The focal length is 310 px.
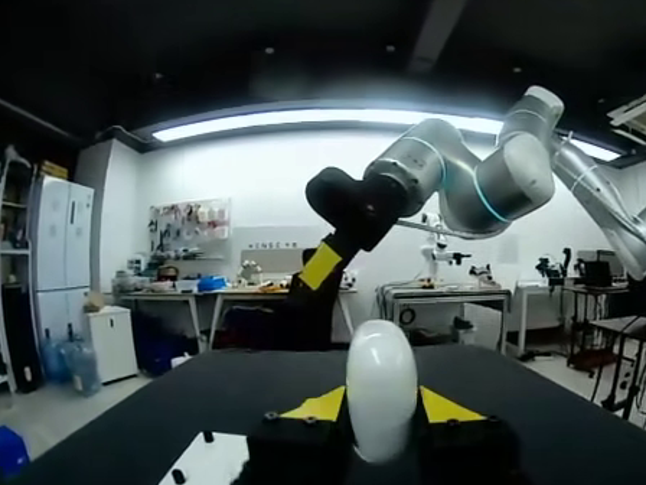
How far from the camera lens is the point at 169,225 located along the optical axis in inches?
132.46

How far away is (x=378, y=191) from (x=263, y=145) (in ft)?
10.744

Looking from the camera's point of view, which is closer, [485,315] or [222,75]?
[485,315]

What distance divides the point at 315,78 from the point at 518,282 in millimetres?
2995

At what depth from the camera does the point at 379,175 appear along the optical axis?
38.1 centimetres

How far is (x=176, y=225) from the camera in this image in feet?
10.984

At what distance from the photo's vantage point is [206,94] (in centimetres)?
305.9

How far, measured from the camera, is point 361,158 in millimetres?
3199

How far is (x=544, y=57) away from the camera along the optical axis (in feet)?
7.236

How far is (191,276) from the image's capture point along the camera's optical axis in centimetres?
323.8

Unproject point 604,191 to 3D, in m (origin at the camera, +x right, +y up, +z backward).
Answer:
(0.558, 0.128, -0.415)

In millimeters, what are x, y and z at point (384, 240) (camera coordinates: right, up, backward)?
(607, 24, -2991)

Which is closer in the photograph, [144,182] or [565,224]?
[565,224]

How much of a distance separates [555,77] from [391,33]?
1.997m

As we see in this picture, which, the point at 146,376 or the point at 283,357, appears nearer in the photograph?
the point at 283,357

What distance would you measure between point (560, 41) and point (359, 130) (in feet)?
8.179

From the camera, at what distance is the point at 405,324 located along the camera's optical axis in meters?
2.732

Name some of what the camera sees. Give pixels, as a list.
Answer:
- case (382, 390)
